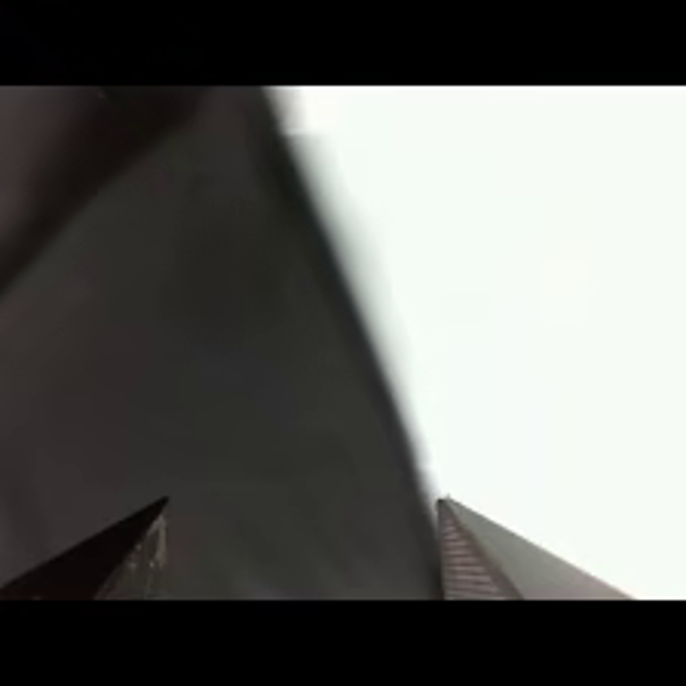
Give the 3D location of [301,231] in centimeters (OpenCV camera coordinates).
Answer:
(0.1, -5.0, 23.4)

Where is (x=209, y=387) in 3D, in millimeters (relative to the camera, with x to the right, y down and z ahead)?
(-36, 3, 289)

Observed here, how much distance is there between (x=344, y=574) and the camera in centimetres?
29.0

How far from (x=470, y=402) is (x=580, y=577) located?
0.291 ft

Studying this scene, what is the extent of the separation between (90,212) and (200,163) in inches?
2.56

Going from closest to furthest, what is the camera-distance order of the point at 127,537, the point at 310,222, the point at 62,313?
the point at 127,537 < the point at 310,222 < the point at 62,313

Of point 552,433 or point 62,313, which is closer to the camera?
point 552,433

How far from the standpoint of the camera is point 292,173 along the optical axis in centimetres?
22.6

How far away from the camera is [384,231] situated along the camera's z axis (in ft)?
0.71

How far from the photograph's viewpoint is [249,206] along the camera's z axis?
24.1 centimetres

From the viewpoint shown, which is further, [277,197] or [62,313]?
[62,313]

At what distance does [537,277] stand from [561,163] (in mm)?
31

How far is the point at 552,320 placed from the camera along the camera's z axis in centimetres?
19.9

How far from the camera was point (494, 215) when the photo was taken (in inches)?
7.73

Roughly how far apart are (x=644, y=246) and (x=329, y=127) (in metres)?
0.10

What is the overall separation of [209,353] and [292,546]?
9.1 centimetres

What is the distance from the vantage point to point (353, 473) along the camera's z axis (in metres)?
0.26

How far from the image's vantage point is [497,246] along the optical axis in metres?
0.20

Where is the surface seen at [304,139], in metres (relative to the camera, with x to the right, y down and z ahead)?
(0.002, -0.076, 0.220)

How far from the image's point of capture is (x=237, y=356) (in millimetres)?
273

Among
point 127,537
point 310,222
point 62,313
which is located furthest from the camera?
point 62,313

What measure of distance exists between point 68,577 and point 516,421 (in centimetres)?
14.1
